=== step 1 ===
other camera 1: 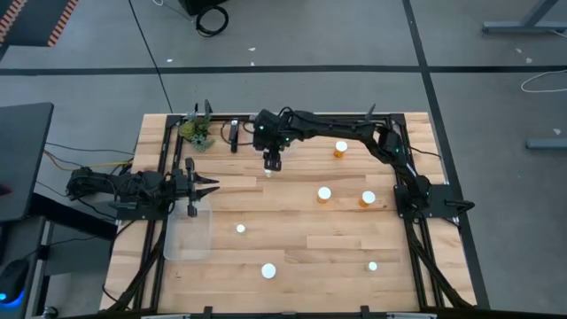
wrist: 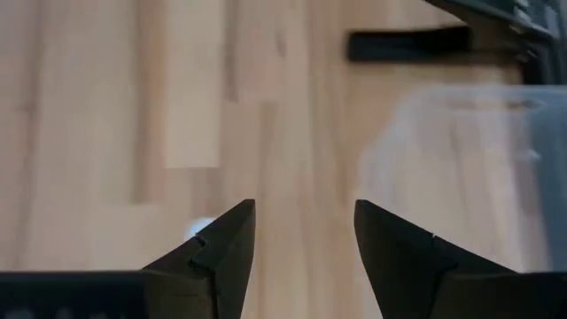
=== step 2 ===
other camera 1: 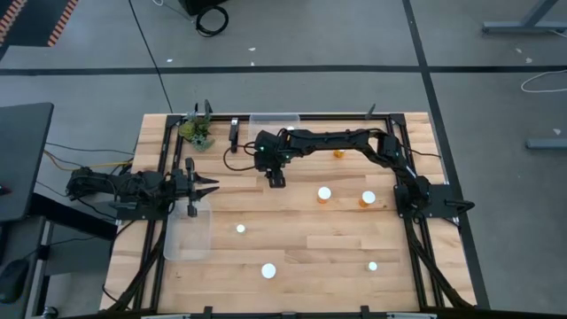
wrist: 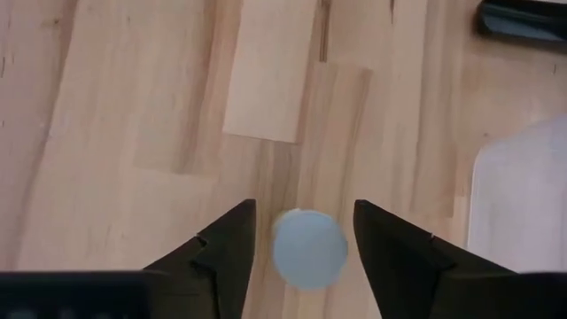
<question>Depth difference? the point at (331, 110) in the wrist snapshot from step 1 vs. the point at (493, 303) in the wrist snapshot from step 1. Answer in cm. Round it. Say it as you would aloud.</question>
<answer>eighteen centimetres</answer>
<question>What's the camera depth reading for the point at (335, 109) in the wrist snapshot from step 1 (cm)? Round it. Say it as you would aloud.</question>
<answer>twenty-three centimetres</answer>
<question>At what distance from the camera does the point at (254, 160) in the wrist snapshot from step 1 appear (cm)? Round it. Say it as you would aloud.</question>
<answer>twenty-two centimetres</answer>
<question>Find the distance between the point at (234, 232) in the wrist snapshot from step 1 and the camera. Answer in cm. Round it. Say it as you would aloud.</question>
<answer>eight centimetres</answer>
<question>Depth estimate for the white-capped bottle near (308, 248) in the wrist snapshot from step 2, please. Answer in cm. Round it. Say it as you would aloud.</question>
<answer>ten centimetres</answer>
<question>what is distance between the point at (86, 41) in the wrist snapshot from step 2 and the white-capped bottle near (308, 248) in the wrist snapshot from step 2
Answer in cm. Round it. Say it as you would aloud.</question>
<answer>seventeen centimetres</answer>
